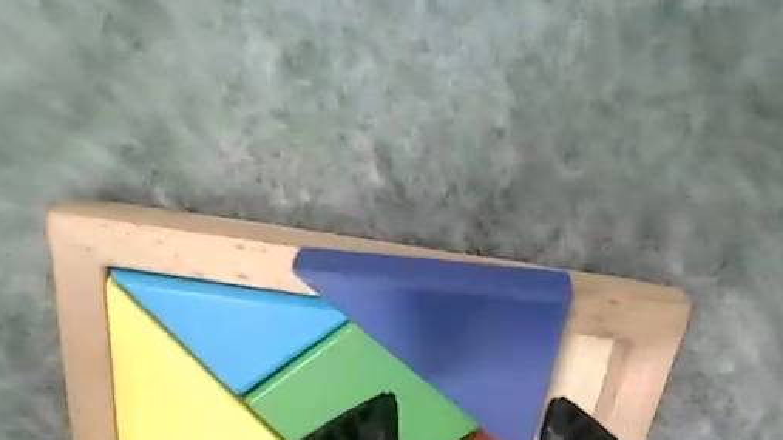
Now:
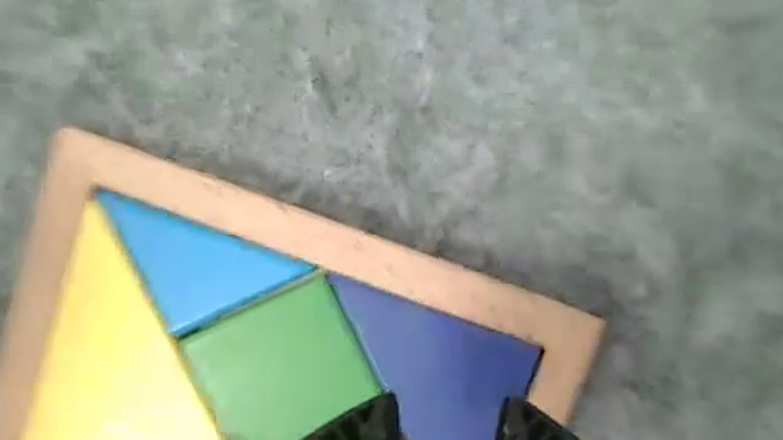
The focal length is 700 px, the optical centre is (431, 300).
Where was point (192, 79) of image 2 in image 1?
[242, 170]
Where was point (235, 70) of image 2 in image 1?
[291, 158]
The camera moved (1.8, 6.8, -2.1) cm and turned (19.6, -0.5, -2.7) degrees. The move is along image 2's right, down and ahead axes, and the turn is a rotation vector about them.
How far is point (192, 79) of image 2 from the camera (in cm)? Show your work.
Same point in image 1: (242, 170)
Lens distortion: small
Without the rotation = (242, 170) rotated by (-19.6, 0.5, 2.7) degrees = (250, 403)
Parallax in y = 403 − 79 = 324 px
Pixels from centre = 403 − 300 = 103 px
Depth = (focal length × move down − pixels from centre × move ahead) ÷ parallax = (700 × 6.8 − 103 × (-2.1)) ÷ 324 = (4760 − (-216.3)) ÷ 324 = 4976.3 ÷ 324 = 15.4 cm
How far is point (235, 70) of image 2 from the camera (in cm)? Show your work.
Same point in image 1: (291, 158)
Lens distortion: small
Without the rotation = (291, 158) rotated by (-19.6, 0.5, 2.7) degrees = (300, 394)
Parallax in y = 394 − 70 = 324 px
Pixels from centre = 394 − 300 = 94 px
Depth = (focal length × move down − pixels from centre × move ahead) ÷ parallax = (700 × 6.8 − 94 × (-2.1)) ÷ 324 = (4760 − (-197.4)) ÷ 324 = 4957.4 ÷ 324 = 15.3 cm
